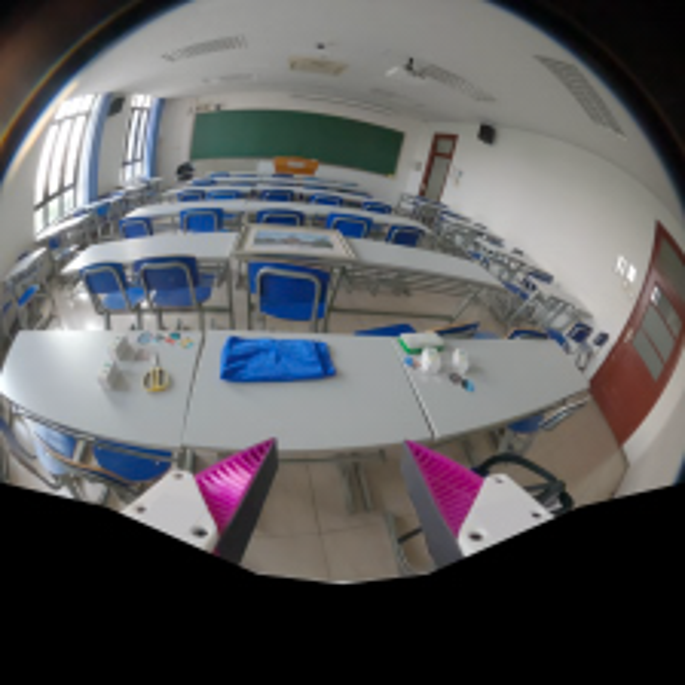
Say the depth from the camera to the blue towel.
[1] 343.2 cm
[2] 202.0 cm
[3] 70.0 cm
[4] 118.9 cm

[3]

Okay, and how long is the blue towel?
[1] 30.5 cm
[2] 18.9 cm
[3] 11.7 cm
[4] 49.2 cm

[1]

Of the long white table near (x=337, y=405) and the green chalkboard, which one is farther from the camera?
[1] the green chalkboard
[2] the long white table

[1]

